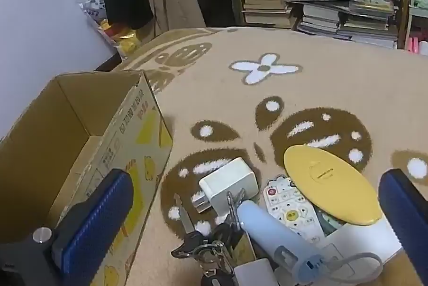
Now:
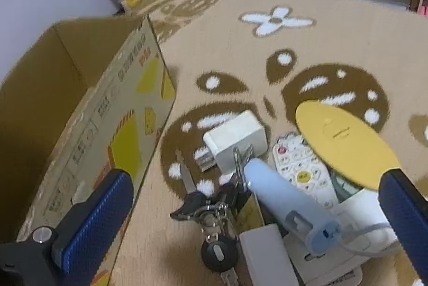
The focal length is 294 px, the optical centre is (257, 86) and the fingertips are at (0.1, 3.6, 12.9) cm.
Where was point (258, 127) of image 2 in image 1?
[248, 172]
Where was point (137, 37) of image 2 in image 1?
[135, 93]
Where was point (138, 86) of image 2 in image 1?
[138, 137]
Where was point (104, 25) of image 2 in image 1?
[104, 80]
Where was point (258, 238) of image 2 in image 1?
[250, 271]
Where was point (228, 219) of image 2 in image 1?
[224, 256]
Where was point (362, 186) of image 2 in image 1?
[345, 221]
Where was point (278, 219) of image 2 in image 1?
[269, 254]
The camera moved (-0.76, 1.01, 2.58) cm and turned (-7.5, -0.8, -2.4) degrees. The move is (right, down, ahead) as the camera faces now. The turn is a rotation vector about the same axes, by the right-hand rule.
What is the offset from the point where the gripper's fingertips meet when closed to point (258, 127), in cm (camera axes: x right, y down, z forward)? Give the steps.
Same point in image 1: (248, 172)
Lens distortion: small
Corrected for the turn = (248, 172) rotated by (7.5, 0.8, 2.4) degrees = (250, 131)
Disparity in x = 250 - 258 = -8 px, too small to triangulate
Depth by eye: about 25.1 cm
Right of the camera = (x - centre x) * depth / focal length = (258 - 257) * 25.1 / 294 = 0.1 cm
Down from the camera = (y - centre y) * depth / focal length = (127 - 86) * 25.1 / 294 = 3.5 cm
Offset = (right, down, depth) - fingertips = (0.1, 3.5, 25.1) - (0.1, 3.6, 12.9) = (0.0, -0.1, 12.2) cm
Between the fingers? no
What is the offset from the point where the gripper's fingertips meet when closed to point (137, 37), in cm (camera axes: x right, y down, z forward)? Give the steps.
Same point in image 1: (135, 93)
Lens distortion: too large to triangulate
Depth by eye: about 24.0 cm
Right of the camera: about -10.5 cm
Down from the camera: about -4.3 cm
Offset = (right, down, depth) - fingertips = (-10.5, -4.3, 24.0) - (0.1, 3.6, 12.9) = (-10.6, -7.9, 11.1) cm
Between the fingers? no
